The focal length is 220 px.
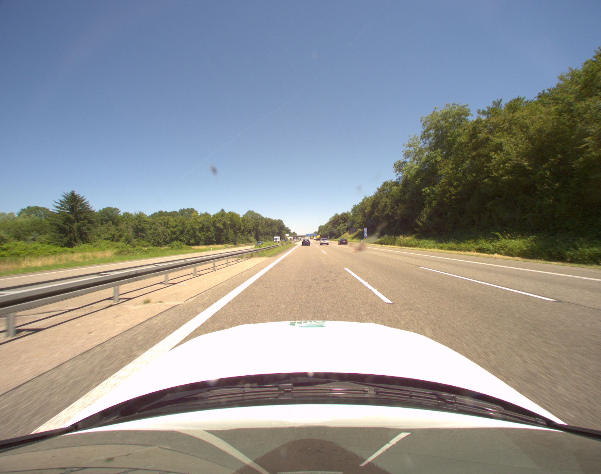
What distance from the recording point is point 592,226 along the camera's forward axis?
14377 mm

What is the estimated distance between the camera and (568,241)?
1385 cm

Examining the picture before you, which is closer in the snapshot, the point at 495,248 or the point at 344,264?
the point at 344,264

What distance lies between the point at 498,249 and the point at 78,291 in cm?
2330

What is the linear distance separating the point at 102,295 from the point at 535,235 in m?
24.7

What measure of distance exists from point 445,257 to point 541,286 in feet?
30.7

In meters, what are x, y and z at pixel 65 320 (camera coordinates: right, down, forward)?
(-4.72, 1.65, 4.44)

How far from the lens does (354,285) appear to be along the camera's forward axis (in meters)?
7.17

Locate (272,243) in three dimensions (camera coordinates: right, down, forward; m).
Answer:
(-4.70, 1.06, 32.80)

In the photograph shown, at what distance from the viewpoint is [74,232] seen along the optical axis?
55417 millimetres

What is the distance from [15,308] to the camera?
11.6 feet

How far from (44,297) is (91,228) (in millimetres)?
77073

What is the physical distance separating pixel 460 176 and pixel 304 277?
94.4ft

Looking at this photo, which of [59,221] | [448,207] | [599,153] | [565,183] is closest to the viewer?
[599,153]

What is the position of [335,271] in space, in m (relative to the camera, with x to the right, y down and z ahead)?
(1.39, 1.60, 10.07)

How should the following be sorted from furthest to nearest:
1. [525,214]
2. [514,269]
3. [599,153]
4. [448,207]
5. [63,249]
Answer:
[63,249]
[448,207]
[525,214]
[599,153]
[514,269]

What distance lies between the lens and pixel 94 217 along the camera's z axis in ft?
199

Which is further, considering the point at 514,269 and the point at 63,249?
the point at 63,249

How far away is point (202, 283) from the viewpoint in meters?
7.98

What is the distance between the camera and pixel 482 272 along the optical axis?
906 cm

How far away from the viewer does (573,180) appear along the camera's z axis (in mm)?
14815

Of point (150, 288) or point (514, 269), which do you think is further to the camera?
point (514, 269)

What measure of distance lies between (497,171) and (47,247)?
7319 cm
